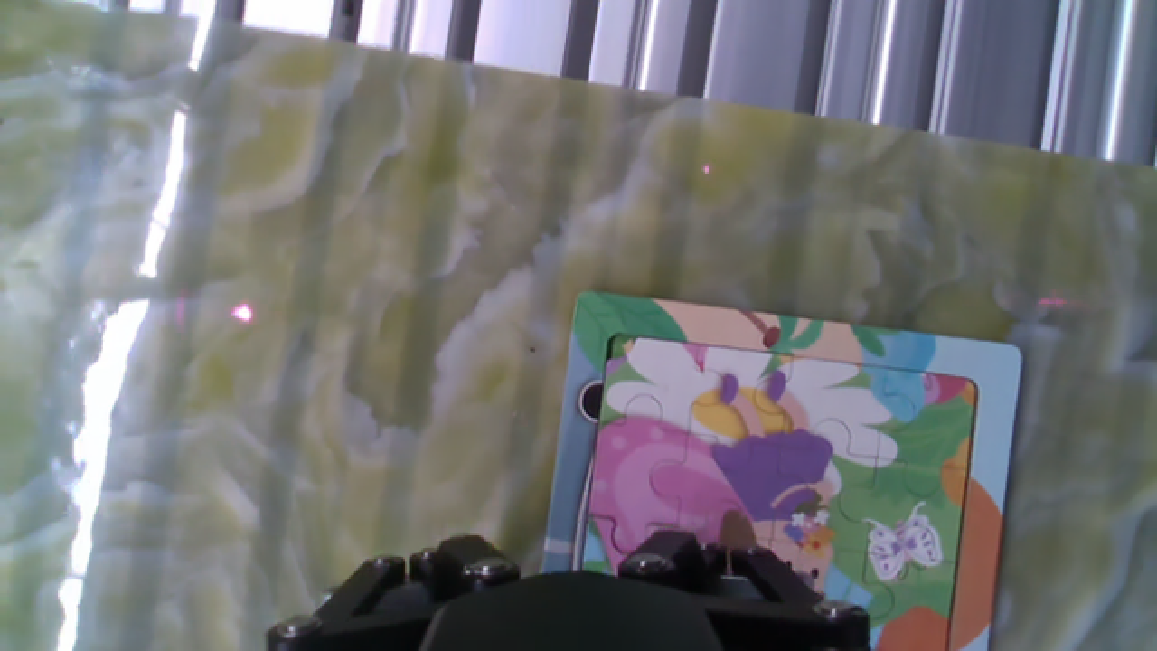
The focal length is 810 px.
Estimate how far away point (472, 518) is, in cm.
27.4
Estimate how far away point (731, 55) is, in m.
0.28
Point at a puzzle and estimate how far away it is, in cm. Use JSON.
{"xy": [789, 434], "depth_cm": 26.8}
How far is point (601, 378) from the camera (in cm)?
27.0
